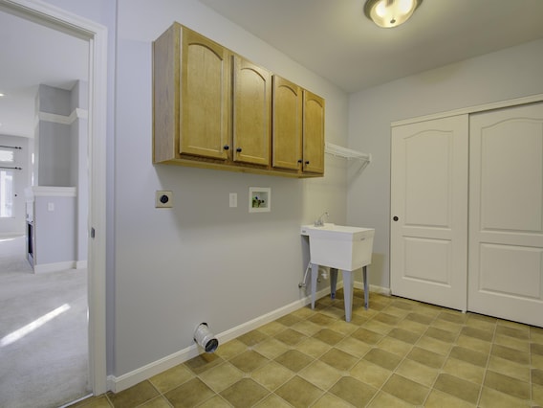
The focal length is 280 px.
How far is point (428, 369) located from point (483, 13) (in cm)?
261

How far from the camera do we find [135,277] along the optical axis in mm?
1696

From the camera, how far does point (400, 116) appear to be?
10.5ft

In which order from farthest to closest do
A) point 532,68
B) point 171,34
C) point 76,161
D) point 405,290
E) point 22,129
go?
1. point 22,129
2. point 76,161
3. point 405,290
4. point 532,68
5. point 171,34

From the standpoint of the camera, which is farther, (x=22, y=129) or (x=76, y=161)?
(x=22, y=129)

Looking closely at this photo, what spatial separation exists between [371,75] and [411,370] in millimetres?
2882

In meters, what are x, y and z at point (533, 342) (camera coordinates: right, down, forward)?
(2.10, 1.11, 2.18)

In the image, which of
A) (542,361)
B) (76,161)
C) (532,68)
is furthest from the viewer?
(76,161)

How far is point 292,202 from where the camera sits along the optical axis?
2823 mm

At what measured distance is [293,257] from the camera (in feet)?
9.33

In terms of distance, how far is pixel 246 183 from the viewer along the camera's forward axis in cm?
236

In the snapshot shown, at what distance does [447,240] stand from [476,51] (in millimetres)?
1855

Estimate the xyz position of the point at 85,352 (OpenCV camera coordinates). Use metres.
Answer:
(-1.37, 1.10, 2.06)

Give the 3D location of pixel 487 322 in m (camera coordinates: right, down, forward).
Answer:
(2.02, 1.11, 2.56)

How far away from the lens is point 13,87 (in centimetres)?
442

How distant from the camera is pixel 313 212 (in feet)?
10.2

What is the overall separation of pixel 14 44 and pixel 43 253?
9.13ft

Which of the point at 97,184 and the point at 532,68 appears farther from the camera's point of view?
the point at 532,68

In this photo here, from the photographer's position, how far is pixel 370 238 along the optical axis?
277 centimetres

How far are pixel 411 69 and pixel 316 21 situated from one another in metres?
1.37

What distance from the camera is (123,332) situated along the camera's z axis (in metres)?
1.65

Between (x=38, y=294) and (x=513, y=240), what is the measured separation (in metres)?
5.06

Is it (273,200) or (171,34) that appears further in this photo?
(273,200)
